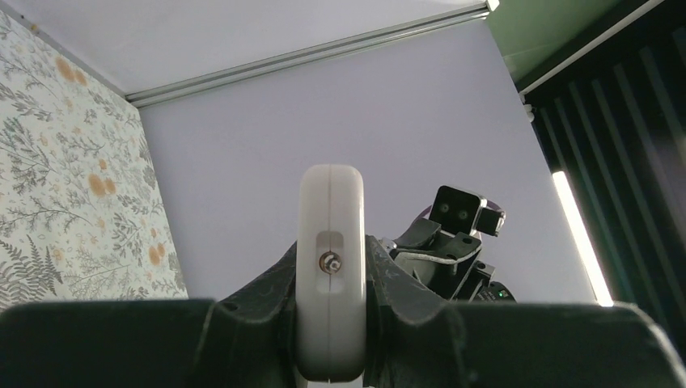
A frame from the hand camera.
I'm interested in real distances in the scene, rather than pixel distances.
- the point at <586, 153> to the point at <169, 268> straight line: 2.481 meters
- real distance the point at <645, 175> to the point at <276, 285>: 2.468 meters
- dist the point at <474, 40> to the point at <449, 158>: 0.341 meters
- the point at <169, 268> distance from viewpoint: 0.732 meters
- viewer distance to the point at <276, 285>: 0.090 meters
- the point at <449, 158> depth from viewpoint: 0.891 meters
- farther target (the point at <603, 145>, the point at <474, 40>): The point at <603, 145>
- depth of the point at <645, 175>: 1.895 meters
